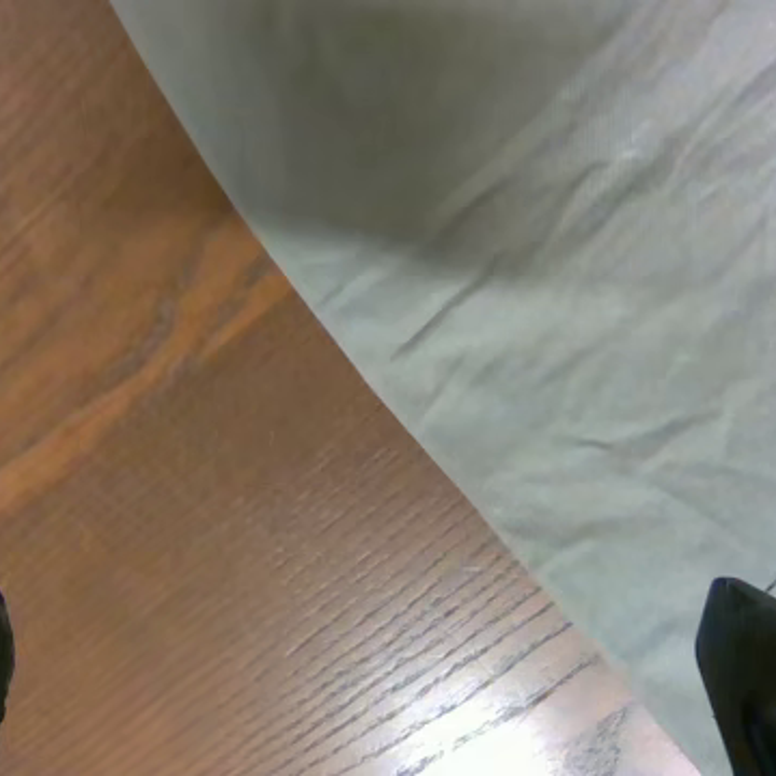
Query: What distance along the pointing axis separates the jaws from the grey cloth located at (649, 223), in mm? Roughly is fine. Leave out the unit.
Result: 140
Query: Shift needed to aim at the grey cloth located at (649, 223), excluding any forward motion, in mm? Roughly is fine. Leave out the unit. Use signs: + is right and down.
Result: [+89, -29]
